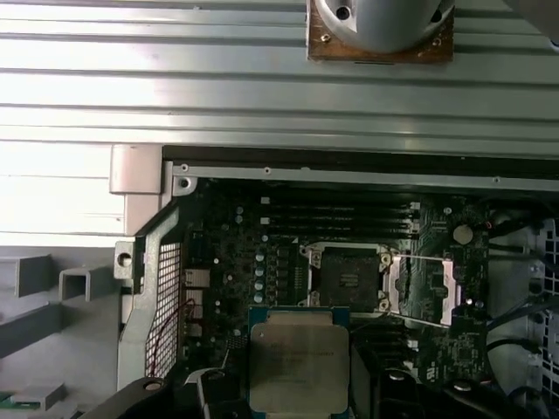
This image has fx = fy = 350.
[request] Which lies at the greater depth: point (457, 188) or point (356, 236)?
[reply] point (356, 236)
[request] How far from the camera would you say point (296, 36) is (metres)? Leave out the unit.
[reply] 0.384
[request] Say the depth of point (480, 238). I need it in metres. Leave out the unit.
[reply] 0.353
